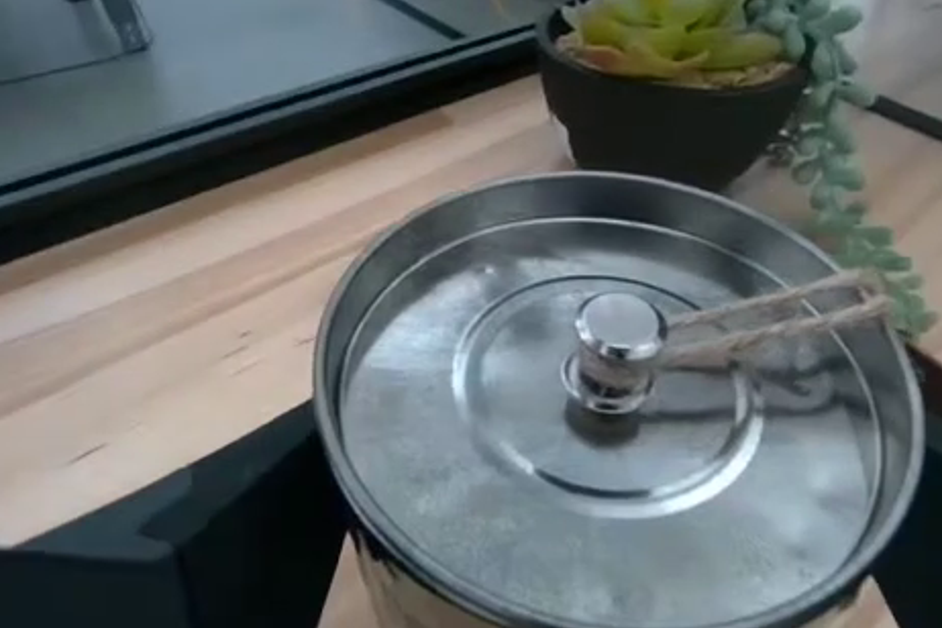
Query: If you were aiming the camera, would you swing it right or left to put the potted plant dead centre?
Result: right
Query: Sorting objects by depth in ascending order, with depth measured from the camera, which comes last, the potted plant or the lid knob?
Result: the potted plant
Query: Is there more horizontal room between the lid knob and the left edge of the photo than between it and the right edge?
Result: yes
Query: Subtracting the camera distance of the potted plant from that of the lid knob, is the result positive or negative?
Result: negative
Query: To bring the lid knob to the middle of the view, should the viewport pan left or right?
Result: right
